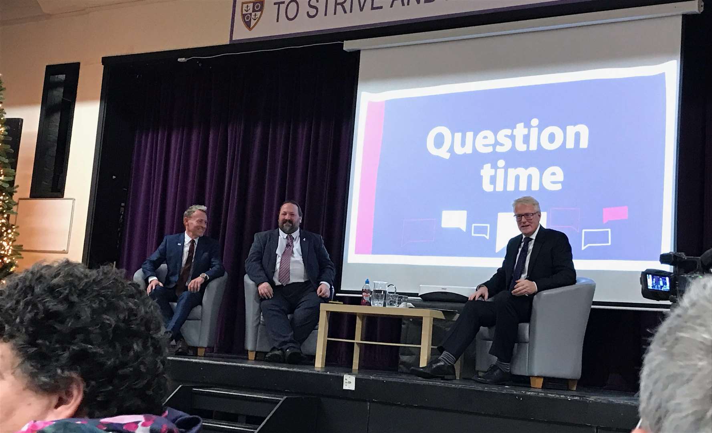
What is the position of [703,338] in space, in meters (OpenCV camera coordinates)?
(0.24, 0.08, 0.50)

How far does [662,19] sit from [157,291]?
11.1ft

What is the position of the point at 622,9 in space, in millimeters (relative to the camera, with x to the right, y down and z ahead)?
(1472, -1141, 4016)

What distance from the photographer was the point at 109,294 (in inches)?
35.6

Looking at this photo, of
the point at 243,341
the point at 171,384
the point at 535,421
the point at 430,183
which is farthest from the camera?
the point at 243,341

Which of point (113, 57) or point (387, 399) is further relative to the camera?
point (113, 57)

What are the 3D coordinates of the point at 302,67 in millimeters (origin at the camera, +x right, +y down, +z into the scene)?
(-406, -1126, 5508)

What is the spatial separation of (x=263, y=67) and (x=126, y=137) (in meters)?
1.32

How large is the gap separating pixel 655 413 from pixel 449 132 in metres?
4.04

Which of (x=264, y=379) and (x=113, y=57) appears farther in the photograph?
(x=113, y=57)

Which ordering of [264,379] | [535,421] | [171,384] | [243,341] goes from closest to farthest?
[171,384], [535,421], [264,379], [243,341]

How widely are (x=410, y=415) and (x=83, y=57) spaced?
14.0 ft

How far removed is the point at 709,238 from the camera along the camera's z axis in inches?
160

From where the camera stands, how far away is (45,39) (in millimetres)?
6098

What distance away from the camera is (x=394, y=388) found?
3.24 meters

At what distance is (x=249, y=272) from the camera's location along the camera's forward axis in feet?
14.7

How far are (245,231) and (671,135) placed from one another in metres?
3.07

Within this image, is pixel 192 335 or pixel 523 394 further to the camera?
pixel 192 335

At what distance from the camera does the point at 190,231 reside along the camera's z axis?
4820 millimetres

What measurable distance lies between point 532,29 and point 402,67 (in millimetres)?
877

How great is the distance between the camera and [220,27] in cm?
541

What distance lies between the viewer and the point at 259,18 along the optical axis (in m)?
5.09

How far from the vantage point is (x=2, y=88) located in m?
5.41
